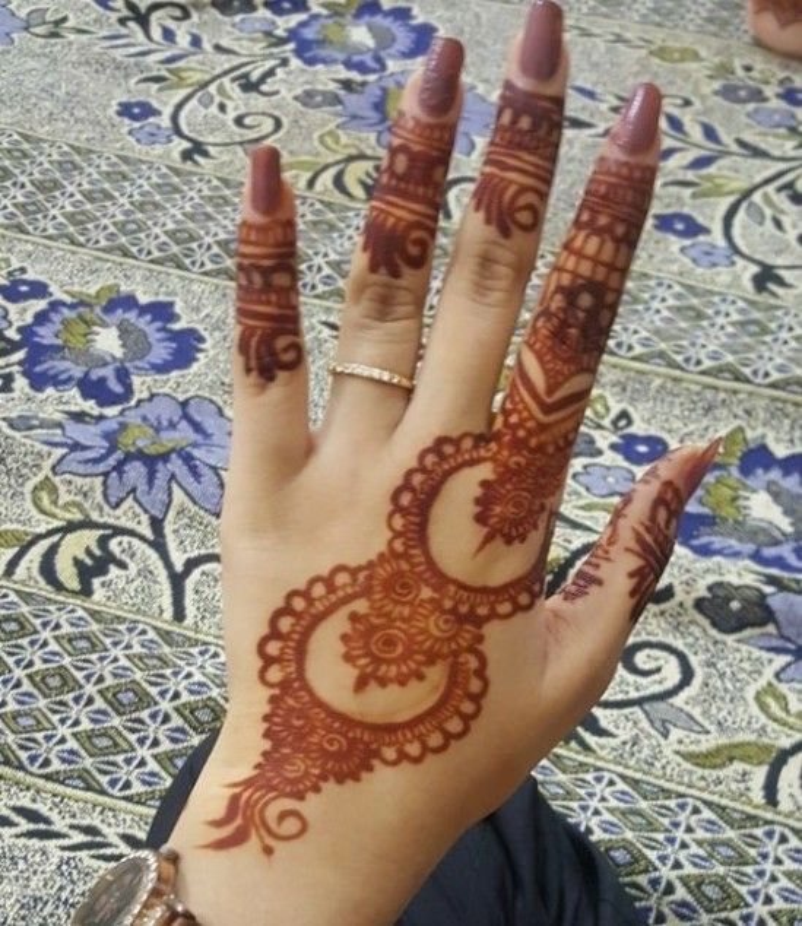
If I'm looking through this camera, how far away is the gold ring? 18.4 inches.
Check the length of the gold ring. 0.7 inches.
